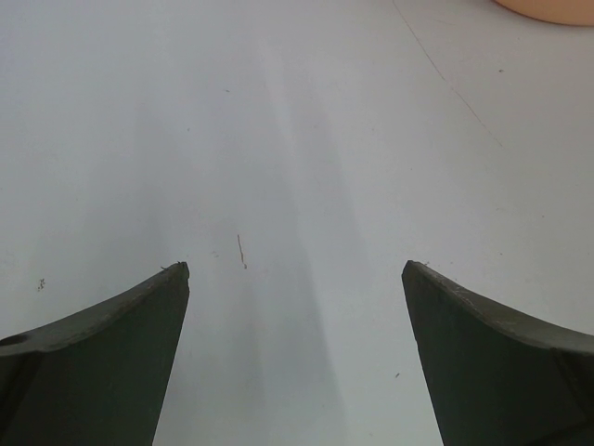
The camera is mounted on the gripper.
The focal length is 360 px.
Input: Is the spot at pixel <575, 336> further away from the camera than the spot at pixel <129, 109>?
Output: no
Input: Is the spot at pixel <198, 16> further away from the camera than the spot at pixel <366, 280>?
Output: yes
Input: Is the spot at pixel <366, 284> further away from the camera than the spot at pixel <469, 149>?
Output: no
Input: Estimate, in the real 3D scene, the distance from the spot at pixel <198, 16> to the spot at pixel <534, 177>. Round it. Write numbers in words.
Output: thirteen inches
Input: Work out how far the spot at pixel <534, 177> is from the camera's viewpoint. Round it. Write numbers in words.
Output: ten inches
